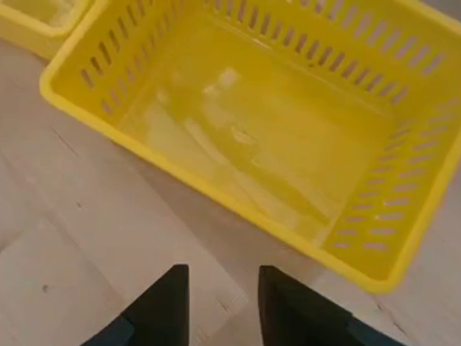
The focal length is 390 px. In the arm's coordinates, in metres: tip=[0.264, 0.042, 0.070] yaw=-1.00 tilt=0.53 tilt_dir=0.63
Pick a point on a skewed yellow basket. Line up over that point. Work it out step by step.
Skewed yellow basket: pixel (302, 103)
Where the gripper would land: (220, 282)
Offset right in the image ≈ 0.044 m
Offset up in the image ≈ 0.092 m
Image right, in the arm's axes = (cos(yaw), sin(yaw)) = (cos(-1.00), sin(-1.00)) = (0.540, -0.841)
Image up, in the arm's axes = (-sin(yaw), cos(yaw)) = (0.841, 0.540)
Move = offset right × image right + offset up × image up = 0.044 × (0.540, -0.841) + 0.092 × (0.841, 0.540) = (0.101, 0.013) m
New position = tip + move = (0.264, 0.042) + (0.101, 0.013) = (0.365, 0.055) m
Distance to move = √(0.101² + 0.013²) = 0.102 m
Lined up before moving (within 0.02 m)? 0.102 ≥ 0.02, so no
